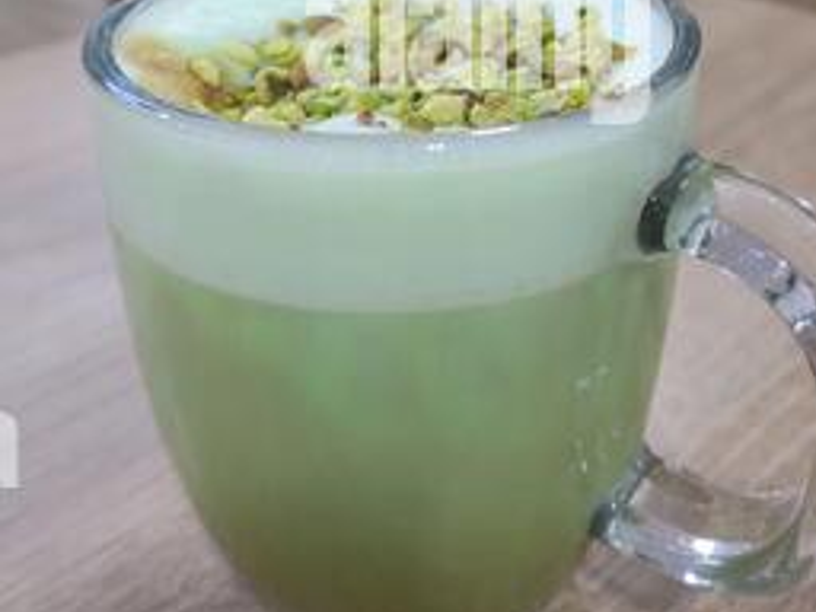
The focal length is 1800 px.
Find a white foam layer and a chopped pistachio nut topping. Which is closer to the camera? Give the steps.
White foam layer: pixel (374, 180), depth ~ 24.6 cm
Chopped pistachio nut topping: pixel (393, 65), depth ~ 28.6 cm
Compare the depths: 24.6 < 28.6
Closer to the camera: white foam layer
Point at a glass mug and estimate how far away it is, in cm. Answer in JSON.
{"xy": [463, 336], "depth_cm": 25.8}
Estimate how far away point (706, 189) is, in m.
0.263
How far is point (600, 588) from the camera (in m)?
0.306
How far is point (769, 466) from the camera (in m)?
0.331
